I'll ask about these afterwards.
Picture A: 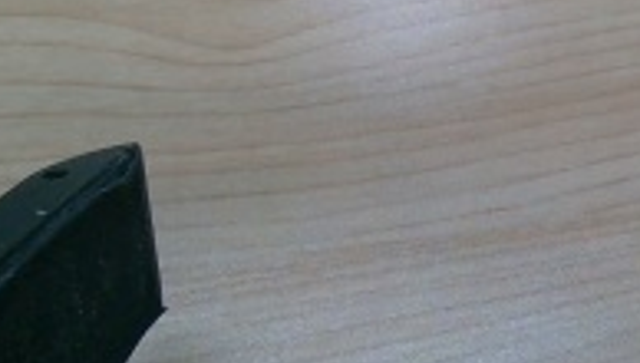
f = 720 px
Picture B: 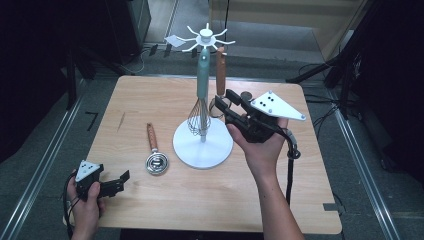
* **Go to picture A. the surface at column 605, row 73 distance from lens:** 14.8 centimetres
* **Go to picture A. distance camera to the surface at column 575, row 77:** 14.7 centimetres
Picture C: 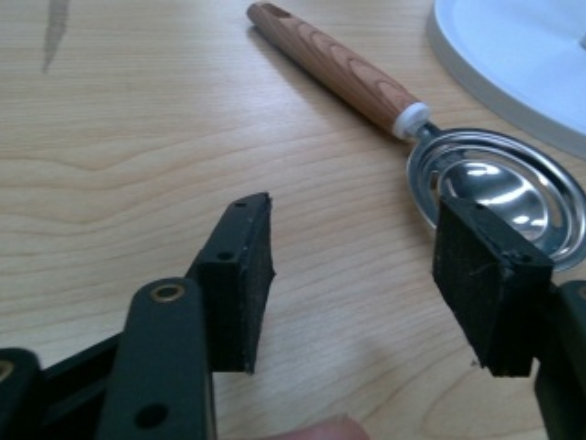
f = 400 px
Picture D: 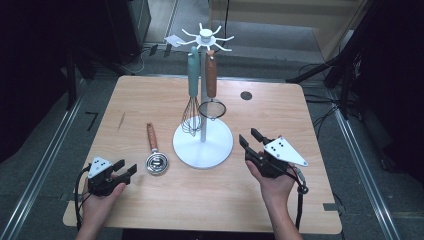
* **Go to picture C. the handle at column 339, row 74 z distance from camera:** 18.2 centimetres
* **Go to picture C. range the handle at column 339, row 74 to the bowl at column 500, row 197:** 8.9 centimetres
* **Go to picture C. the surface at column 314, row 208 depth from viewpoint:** 15.2 centimetres
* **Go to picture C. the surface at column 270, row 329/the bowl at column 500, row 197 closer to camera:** the surface at column 270, row 329
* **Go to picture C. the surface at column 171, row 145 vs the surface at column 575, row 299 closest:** the surface at column 575, row 299
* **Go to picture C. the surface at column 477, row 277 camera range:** 8.0 centimetres
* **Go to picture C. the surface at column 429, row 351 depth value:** 12.2 centimetres
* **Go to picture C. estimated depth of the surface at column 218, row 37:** 21.7 centimetres
